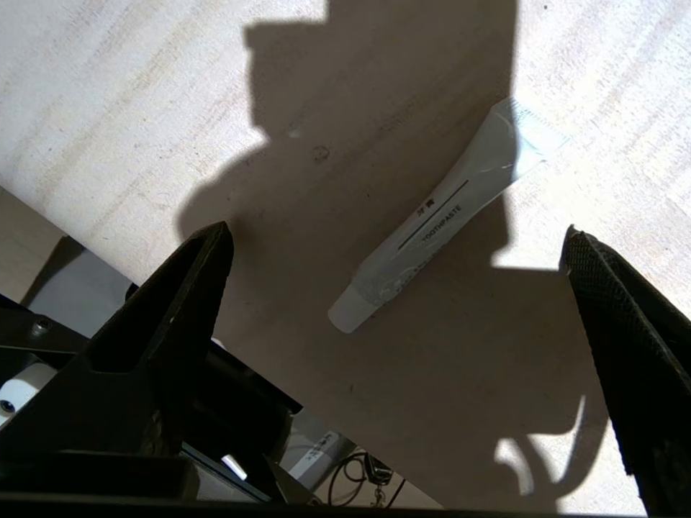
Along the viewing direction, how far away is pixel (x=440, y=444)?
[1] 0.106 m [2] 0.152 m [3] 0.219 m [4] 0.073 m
2

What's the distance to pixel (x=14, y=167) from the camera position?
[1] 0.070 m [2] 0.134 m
2

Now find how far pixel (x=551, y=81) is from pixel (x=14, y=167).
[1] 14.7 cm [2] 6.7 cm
1

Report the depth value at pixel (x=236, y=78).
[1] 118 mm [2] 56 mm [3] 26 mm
1

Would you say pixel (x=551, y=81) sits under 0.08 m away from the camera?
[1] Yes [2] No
2

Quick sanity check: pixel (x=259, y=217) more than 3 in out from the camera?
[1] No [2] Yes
2

